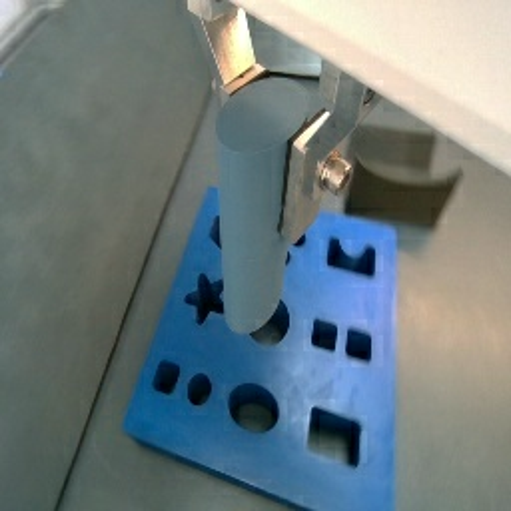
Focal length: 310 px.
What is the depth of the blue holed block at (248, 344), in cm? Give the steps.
Real size ≈ 22.5 cm
Edge pixels: (160, 324), (393, 378)
Size in the image = sqrt((393 - 160)^2 + (378 - 324)^2) = 239 px
Depth = focal length * real size / size in the image = 310 * 22.5 / 239 = 29.2 cm
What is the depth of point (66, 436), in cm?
30.5
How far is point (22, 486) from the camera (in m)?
0.273
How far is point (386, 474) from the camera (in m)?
0.248
